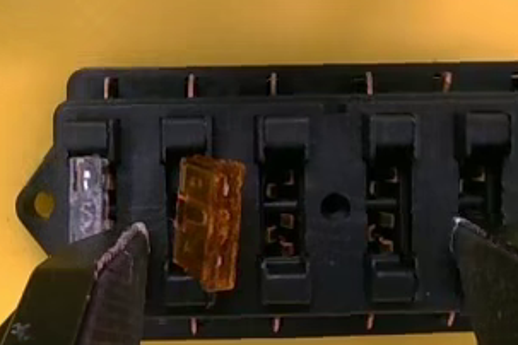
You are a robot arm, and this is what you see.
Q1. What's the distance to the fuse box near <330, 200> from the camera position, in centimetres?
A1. 10.4 centimetres

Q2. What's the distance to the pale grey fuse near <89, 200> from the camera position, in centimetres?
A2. 10.3 centimetres

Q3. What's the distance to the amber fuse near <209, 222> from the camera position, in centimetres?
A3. 9.9 centimetres

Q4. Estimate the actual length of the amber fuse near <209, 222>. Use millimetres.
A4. 19 millimetres

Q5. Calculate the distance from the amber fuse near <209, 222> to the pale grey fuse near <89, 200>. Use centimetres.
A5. 1.9 centimetres

